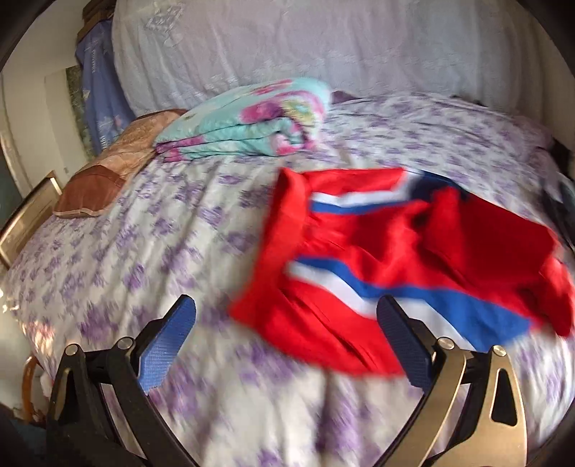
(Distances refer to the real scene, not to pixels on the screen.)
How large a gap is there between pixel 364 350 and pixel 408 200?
23.9cm

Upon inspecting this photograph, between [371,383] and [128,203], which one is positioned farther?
[128,203]

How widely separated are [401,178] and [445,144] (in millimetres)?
331

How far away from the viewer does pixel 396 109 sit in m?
0.570

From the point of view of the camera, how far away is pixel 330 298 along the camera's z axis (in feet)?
0.601

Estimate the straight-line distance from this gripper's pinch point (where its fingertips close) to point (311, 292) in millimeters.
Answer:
57

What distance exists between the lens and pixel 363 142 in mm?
487

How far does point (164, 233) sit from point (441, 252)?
383 millimetres

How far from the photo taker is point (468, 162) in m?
0.390

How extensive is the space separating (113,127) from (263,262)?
1.320 m

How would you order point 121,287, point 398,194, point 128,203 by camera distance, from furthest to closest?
point 128,203 > point 398,194 > point 121,287

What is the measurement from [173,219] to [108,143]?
117.6cm

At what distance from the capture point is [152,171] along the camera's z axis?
0.471 metres

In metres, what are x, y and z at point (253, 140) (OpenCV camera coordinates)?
(-0.069, -0.207, 0.446)

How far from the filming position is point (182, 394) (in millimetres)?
139

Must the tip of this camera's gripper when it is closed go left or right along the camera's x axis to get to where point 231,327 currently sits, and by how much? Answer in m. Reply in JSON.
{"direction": "left", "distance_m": 0.050}

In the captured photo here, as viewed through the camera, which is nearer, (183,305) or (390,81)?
(183,305)

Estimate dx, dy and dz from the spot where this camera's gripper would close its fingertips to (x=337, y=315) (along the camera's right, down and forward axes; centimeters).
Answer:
(4.5, 3.4, 5.0)

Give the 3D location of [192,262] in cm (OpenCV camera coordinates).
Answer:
(-11.4, 3.2, 25.4)

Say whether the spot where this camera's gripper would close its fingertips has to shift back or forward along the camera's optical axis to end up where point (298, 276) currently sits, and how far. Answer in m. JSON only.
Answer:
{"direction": "forward", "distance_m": 0.061}

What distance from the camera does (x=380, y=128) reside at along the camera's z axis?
1.794 feet

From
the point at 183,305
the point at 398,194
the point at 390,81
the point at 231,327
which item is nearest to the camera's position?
the point at 183,305

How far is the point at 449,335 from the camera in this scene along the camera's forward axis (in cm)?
15.7

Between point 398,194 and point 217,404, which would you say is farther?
point 398,194

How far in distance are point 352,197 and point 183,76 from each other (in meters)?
0.854

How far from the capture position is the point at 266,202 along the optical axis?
324mm

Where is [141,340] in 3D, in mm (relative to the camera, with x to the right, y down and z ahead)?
(-56, 40, 65)
